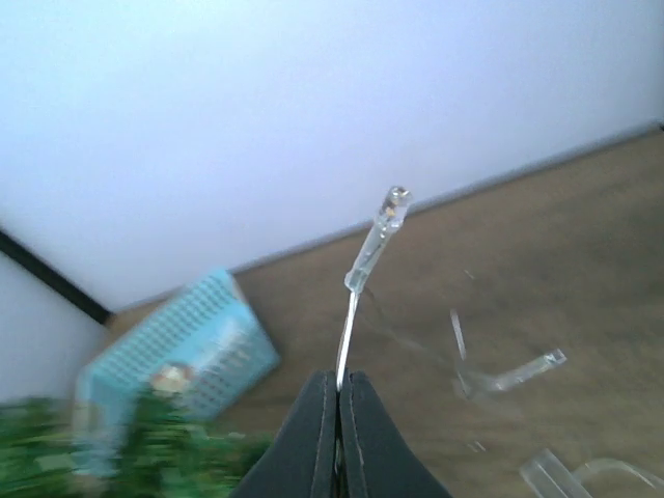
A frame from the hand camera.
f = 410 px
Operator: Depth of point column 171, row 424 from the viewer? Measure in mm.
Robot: 225 millimeters
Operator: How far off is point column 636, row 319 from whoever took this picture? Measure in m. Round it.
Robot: 0.41 meters
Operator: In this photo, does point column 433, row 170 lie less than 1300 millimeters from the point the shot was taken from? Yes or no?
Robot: Yes
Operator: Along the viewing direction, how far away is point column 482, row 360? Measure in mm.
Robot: 458 millimeters
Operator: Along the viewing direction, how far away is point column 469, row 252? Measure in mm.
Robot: 580 millimeters
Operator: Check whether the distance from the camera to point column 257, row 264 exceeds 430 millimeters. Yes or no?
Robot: Yes
